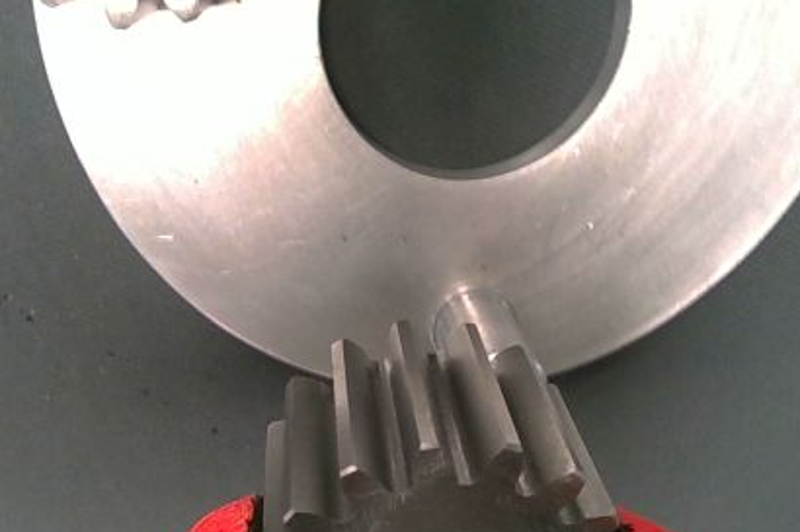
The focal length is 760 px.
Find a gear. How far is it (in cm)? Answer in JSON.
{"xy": [436, 519], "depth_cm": 8.3}
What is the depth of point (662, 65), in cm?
12.4
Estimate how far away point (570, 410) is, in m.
0.164
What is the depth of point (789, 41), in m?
0.123
